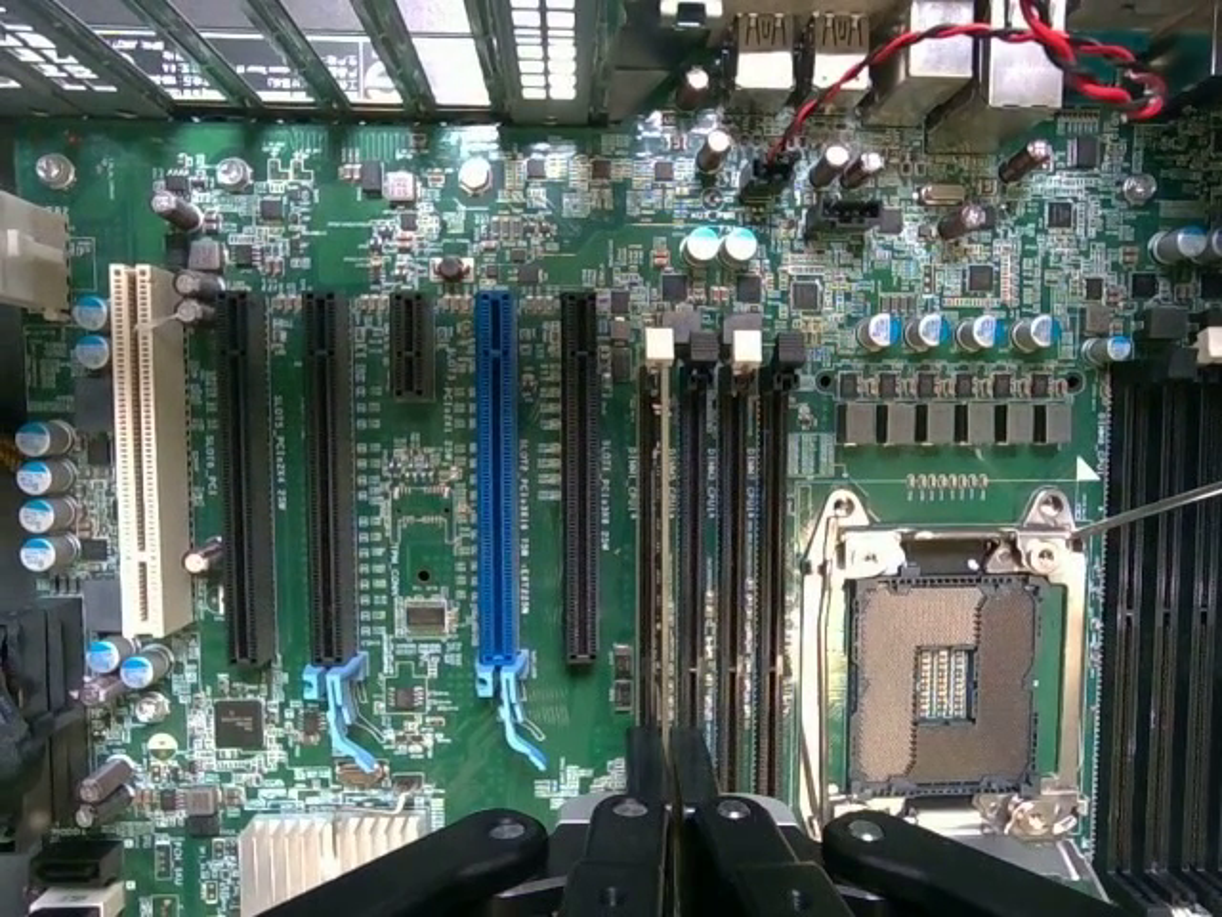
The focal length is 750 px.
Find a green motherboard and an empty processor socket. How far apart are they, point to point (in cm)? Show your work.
Green motherboard: pixel (442, 497), depth ~ 19.2 cm
Empty processor socket: pixel (946, 677), depth ~ 19.9 cm
Offset in the image plane ~ 14.1 cm
Depth offset = 19.9 - 19.2 = 0.7 cm
Distance = sqrt(offset in the image plane**2 + depth offset**2) = sqrt(14.1**2 + 0.7**2) = 14.1 cm
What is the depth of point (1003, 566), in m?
0.199
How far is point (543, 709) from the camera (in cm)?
19.6
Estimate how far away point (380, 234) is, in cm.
18.7
